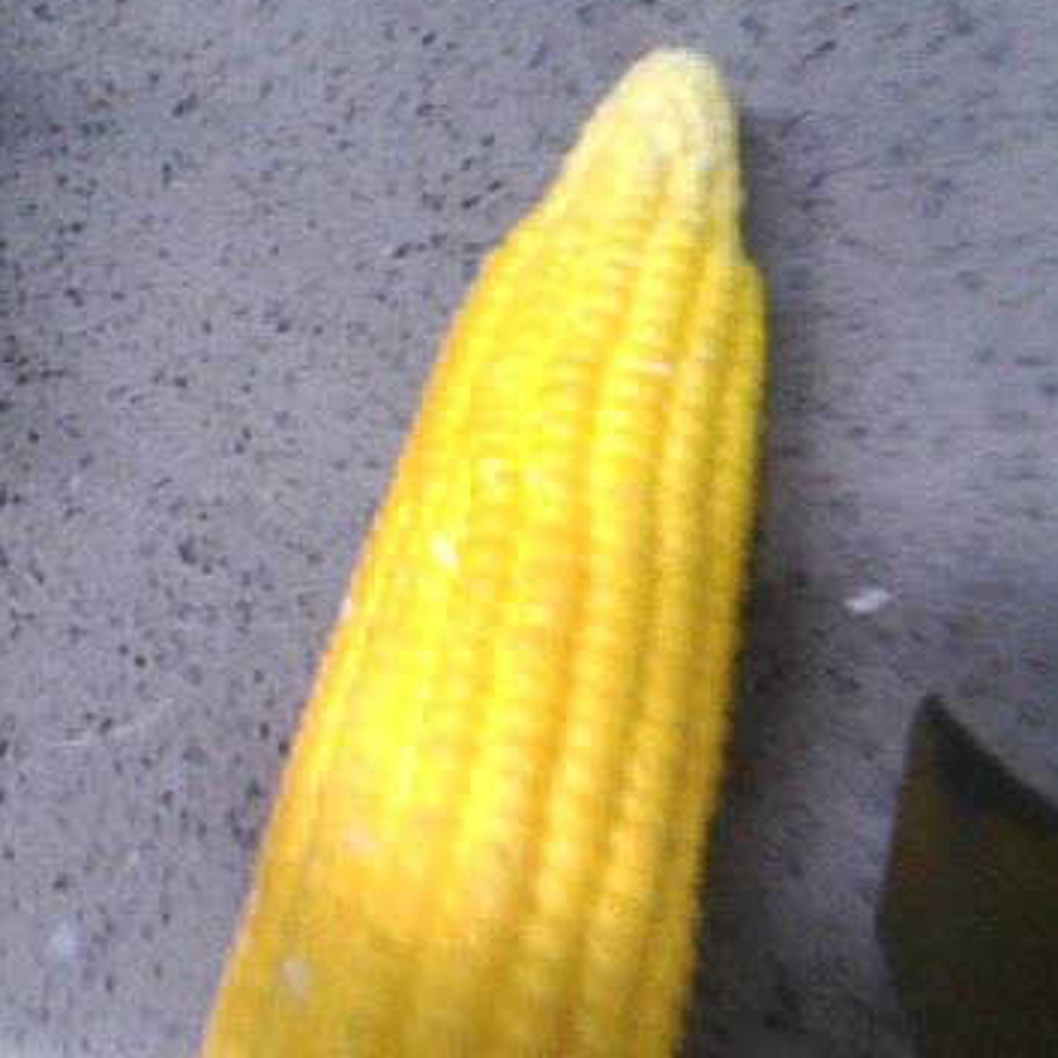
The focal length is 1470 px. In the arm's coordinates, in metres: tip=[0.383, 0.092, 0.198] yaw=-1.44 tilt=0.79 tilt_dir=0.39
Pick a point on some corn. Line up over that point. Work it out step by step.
Corn: pixel (445, 1032)
Where the gripper would land: (505, 929)
Error right in the image ≈ -0.006 m
Error up in the image ≈ -0.010 m
Image right, in the arm's axes = (cos(yaw), sin(yaw)) = (cos(-1.44), sin(-1.44)) = (0.130, -0.991)
Image up, in the arm's axes = (-sin(yaw), cos(yaw)) = (0.991, 0.130)
Move = error right × image right + error up × image up = -0.006 × (0.130, -0.991) + (-0.010) × (0.991, 0.130) = (-0.011, 0.005) m
Goal = tip + move = (0.383, 0.092) + (-0.011, 0.005) = (0.372, 0.097) m
Length of the move = √((-0.011)² + 0.005²) = 0.012 m
Already lined up (within 0.02 m)? 0.012 < 0.02, so yes
